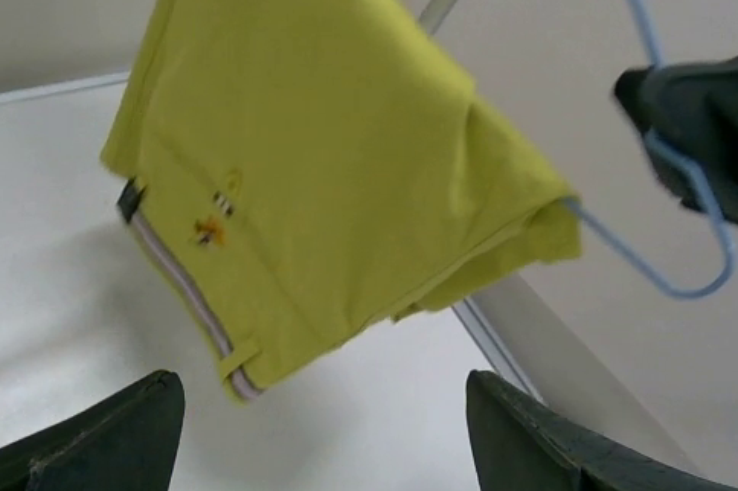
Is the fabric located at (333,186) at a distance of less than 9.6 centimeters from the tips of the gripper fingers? no
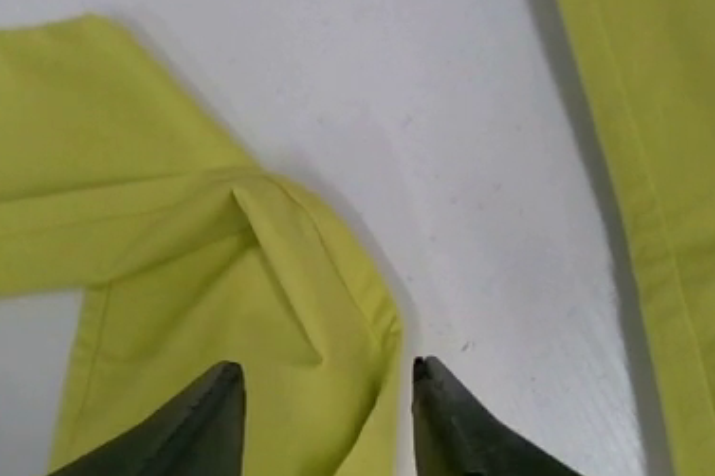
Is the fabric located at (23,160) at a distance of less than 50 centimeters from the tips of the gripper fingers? yes
